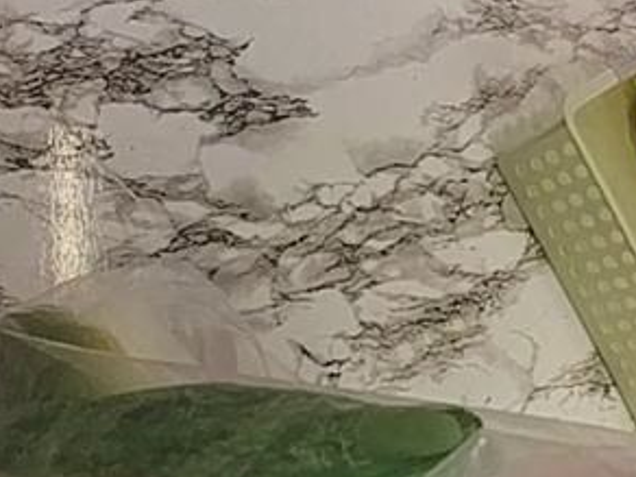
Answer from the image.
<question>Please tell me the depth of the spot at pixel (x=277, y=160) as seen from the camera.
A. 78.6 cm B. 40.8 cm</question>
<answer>B</answer>
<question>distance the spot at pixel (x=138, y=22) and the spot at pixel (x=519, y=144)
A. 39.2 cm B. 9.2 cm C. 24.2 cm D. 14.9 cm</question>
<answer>C</answer>
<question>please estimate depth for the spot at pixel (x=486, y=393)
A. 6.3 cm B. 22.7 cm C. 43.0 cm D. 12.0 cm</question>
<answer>C</answer>
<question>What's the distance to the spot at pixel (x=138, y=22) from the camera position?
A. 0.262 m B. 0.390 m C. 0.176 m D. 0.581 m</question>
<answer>B</answer>
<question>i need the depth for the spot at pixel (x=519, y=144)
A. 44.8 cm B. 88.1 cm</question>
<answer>A</answer>
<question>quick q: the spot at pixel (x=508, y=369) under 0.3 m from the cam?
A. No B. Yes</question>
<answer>A</answer>
